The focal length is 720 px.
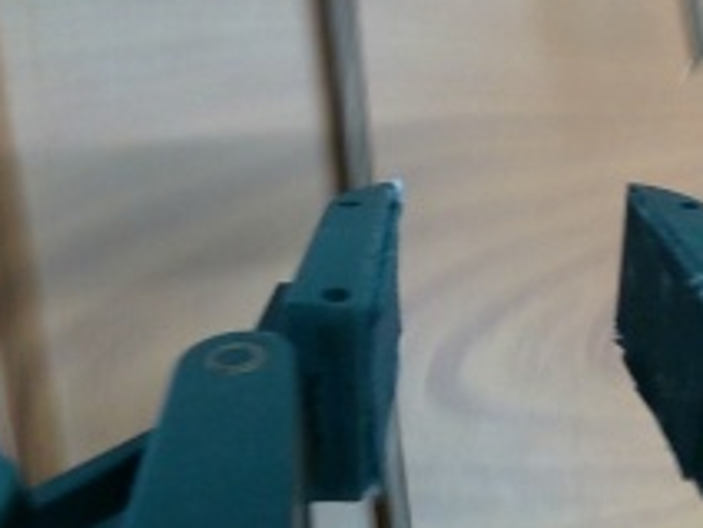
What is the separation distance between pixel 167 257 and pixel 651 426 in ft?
0.42

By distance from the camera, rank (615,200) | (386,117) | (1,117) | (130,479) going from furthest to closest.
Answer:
(615,200) → (386,117) → (1,117) → (130,479)

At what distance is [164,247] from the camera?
0.14m

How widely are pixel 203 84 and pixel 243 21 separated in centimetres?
1.6

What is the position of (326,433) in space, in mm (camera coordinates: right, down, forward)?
(-2, 19, 83)

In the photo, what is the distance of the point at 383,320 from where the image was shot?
0.274ft

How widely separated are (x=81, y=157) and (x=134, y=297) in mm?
26

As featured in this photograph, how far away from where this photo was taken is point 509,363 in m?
0.17

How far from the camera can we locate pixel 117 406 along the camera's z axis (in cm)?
13.4

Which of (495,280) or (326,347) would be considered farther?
(495,280)

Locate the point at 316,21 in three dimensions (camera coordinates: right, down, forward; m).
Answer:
(-0.007, -0.051, 0.152)

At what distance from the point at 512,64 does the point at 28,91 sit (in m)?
0.10

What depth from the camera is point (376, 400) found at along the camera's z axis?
8.3 cm

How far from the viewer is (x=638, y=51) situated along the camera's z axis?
0.612ft

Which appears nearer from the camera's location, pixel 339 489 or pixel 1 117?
pixel 339 489

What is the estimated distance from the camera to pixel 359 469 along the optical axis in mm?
84

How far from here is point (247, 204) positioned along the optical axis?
145 mm

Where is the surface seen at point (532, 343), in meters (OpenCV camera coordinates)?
(0.043, 0.019, 0.168)

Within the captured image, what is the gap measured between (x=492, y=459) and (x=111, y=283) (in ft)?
0.29

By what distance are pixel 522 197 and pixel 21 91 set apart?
0.10 meters

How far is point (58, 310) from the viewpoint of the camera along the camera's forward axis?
132 millimetres

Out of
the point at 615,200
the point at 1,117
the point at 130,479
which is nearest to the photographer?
the point at 130,479
